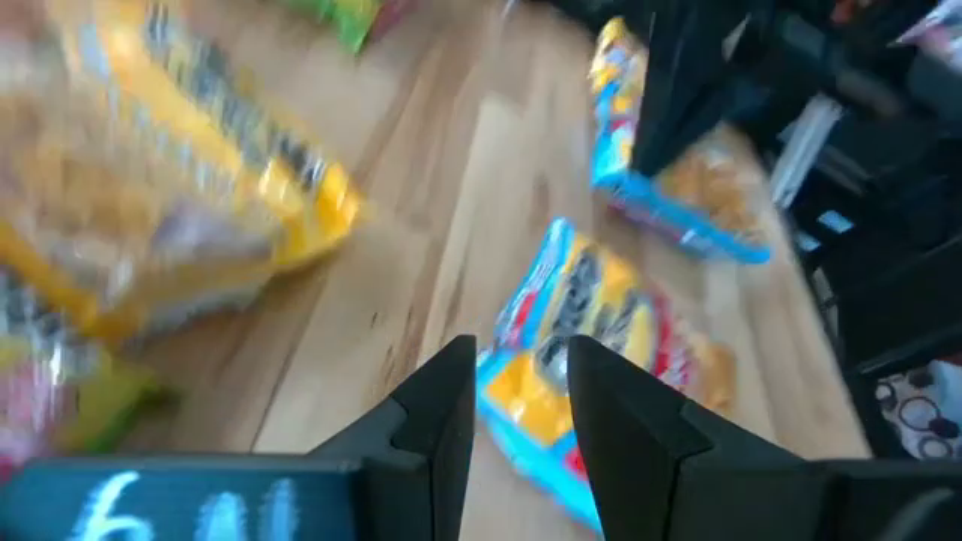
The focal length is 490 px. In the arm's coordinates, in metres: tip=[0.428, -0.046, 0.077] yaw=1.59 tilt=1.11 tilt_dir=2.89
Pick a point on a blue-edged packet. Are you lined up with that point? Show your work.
Blue-edged packet: pixel (617, 322)
Where the gripper would land if it went straight down: (397, 472)
Error right in the image ~ 0.077 m
Error up in the image ~ 0.063 m
Image right, in the arm's axes = (cos(yaw), sin(yaw)) = (cos(1.59), sin(1.59)) = (-0.019, 1.000)
Image up, in the arm's axes = (-sin(yaw), cos(yaw)) = (-1.000, -0.019)
Move = error right * image right + error up * image up = 0.077 * (-0.019, 1.000) + 0.063 * (-1.000, -0.019) = (-0.064, 0.076) m
Goal = tip + move = (0.428, -0.046) + (-0.064, 0.076) = (0.364, 0.030) m
Distance to move = sqrt((-0.064)**2 + 0.076**2) = 0.099 m
Lined up (within 0.02 m)? 0.099 >= 0.02, so no
